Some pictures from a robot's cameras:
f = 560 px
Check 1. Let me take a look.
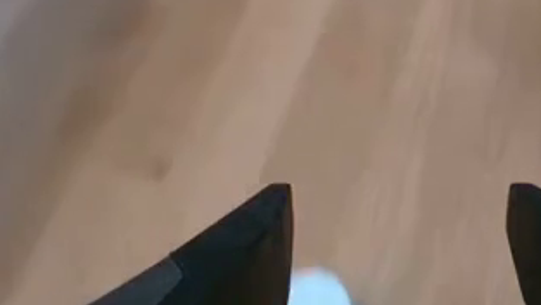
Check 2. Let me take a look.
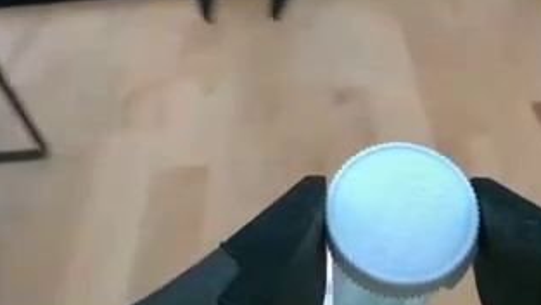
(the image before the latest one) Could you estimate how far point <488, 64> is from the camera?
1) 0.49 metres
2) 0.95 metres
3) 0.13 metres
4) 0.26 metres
4) 0.26 metres
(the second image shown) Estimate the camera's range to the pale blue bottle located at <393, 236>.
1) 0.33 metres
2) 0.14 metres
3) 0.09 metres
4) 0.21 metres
3) 0.09 metres
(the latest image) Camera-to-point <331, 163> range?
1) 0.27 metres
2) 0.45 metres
2) 0.45 metres
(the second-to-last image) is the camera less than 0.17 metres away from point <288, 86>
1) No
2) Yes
1) No
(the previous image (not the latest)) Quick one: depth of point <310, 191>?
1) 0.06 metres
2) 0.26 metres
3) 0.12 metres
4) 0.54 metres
2) 0.26 metres
